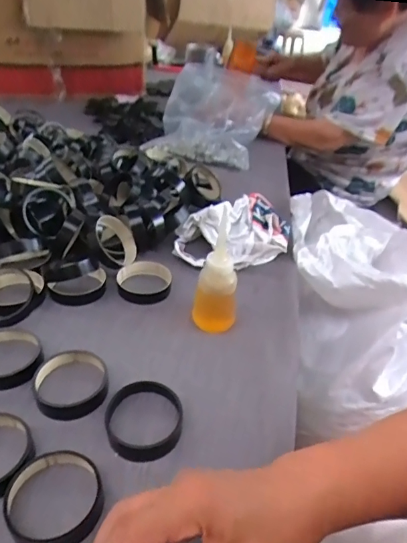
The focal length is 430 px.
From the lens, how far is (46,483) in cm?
33.9

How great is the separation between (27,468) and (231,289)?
247mm

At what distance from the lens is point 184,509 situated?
0.227m

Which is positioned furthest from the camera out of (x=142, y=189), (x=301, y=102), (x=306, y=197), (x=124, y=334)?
(x=301, y=102)

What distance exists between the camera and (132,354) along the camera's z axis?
45.2 cm

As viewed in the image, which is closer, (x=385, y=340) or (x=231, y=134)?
(x=385, y=340)

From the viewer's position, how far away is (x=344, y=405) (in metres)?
0.646

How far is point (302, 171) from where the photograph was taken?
1.184 meters

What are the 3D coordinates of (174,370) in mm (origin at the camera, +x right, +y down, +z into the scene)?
(-29, 100, 436)

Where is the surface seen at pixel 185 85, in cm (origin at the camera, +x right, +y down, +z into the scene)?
(-4.0, -40.7, 94.3)

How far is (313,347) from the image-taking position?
0.662 meters

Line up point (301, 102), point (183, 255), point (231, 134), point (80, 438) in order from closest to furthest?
point (80, 438), point (183, 255), point (231, 134), point (301, 102)

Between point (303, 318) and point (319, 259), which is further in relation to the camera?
point (303, 318)

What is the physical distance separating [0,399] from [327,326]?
481 millimetres

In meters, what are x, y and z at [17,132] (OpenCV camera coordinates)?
(-0.362, -0.270, 0.837)

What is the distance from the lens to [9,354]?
1.430ft

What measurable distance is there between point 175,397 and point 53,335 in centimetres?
15.4

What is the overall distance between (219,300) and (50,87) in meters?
0.965

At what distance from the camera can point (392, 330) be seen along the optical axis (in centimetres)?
63.6

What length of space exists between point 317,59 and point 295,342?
1.013 meters

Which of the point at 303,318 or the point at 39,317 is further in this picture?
the point at 303,318

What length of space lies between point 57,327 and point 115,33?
921mm

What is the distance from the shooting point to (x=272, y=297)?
55.6 centimetres
